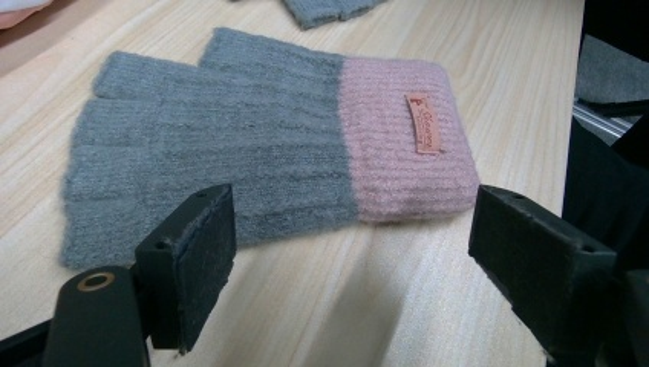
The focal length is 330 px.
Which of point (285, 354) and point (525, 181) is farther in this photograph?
point (525, 181)

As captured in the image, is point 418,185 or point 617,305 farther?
point 418,185

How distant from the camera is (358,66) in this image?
17.1cm

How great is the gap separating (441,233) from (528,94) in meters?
0.113

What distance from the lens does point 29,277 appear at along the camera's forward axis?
0.107 meters

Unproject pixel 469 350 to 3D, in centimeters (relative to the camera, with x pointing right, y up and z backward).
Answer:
(5.2, -6.1, -12.0)

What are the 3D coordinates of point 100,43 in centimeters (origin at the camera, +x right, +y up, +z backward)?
(-10.6, 6.6, -15.5)

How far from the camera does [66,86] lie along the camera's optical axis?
141mm

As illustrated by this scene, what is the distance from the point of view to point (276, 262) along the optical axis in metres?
0.122

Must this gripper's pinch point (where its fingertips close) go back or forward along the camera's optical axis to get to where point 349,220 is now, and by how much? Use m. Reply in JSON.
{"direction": "forward", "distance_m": 0.022}

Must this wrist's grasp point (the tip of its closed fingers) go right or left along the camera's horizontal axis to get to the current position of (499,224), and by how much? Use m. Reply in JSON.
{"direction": "right", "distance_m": 0.035}

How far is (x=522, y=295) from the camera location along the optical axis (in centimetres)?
7.7

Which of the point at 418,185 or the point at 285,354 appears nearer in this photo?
the point at 285,354

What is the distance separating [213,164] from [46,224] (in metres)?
0.060

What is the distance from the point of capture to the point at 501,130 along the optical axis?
0.174m

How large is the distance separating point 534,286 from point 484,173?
0.094 meters

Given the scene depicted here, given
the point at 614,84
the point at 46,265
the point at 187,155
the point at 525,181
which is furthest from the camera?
the point at 614,84

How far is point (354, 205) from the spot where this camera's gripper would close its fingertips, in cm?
2.4

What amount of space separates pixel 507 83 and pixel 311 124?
12.4 cm

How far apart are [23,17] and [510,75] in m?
0.245

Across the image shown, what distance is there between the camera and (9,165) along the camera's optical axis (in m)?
0.122

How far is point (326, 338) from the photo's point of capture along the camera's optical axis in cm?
11.3

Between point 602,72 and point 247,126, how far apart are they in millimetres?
1786

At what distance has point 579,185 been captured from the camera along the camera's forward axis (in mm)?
269

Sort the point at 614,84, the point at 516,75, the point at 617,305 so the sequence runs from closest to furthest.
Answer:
1. the point at 617,305
2. the point at 516,75
3. the point at 614,84

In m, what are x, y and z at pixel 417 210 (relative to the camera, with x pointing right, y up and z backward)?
(0.038, -0.011, -0.136)

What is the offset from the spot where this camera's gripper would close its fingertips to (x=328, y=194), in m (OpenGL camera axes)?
(-0.008, 0.003, -0.024)
